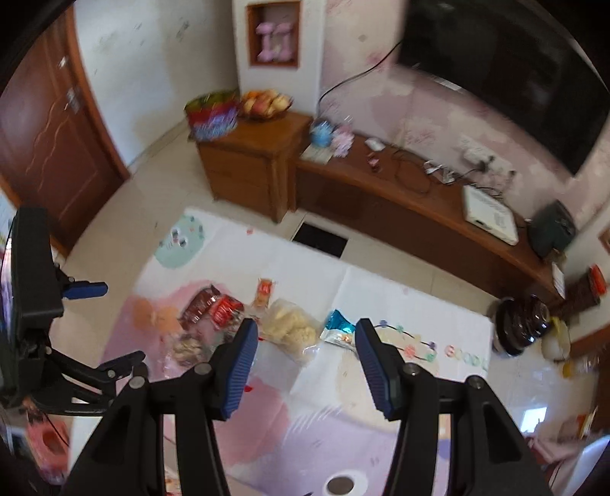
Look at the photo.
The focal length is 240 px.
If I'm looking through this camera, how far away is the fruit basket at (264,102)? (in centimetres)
85.9 cm
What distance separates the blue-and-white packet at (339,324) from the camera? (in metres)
0.310 m
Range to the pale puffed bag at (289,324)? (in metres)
0.298 m
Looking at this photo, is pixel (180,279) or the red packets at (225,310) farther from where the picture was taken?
pixel (180,279)
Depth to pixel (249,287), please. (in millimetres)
362 mm
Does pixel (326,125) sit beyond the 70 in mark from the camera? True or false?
false
